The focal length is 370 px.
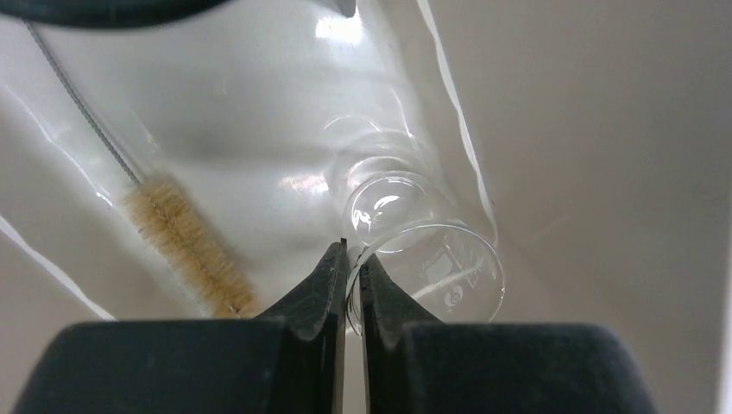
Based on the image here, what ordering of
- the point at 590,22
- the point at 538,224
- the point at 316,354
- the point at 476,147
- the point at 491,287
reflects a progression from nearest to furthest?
the point at 316,354, the point at 590,22, the point at 538,224, the point at 476,147, the point at 491,287

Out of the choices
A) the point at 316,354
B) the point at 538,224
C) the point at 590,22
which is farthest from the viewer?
the point at 538,224

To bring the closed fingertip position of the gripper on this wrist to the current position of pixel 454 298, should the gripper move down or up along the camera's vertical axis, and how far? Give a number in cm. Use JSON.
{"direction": "down", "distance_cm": 2.5}

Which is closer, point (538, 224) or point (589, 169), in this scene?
point (589, 169)

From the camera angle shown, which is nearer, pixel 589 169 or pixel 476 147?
pixel 589 169

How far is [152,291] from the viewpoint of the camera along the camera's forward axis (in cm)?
19.3

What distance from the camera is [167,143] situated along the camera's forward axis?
17.5 cm

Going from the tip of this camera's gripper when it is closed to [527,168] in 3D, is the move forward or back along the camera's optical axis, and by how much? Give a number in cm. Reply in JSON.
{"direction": "back", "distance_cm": 3.0}

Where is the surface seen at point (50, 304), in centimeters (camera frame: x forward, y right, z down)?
(14.2, -11.9, 3.6)

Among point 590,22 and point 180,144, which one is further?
point 180,144

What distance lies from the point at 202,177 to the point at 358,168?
0.259 feet

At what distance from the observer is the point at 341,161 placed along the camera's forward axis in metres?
0.194

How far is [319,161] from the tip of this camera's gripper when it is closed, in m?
0.064

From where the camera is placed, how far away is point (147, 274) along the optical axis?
19.4 centimetres

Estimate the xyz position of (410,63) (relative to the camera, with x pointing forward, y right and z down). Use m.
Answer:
(0.168, 0.023, -0.066)

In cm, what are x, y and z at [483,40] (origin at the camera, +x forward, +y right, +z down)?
(11.0, 3.7, -5.1)

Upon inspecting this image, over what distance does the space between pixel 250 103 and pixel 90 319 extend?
115mm

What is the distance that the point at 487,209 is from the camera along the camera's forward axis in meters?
0.168

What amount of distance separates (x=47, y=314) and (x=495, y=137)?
179 mm

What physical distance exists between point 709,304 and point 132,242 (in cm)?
22.1

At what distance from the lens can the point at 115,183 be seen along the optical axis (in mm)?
178

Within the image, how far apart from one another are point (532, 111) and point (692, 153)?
0.042 metres

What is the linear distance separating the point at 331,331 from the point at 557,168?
0.078m

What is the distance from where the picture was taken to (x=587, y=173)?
0.304 ft

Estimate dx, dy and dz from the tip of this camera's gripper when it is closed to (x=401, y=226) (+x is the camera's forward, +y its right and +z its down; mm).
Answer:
(53, 25, -9)

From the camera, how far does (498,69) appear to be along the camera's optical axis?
4.34 inches

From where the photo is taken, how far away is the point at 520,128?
0.112m
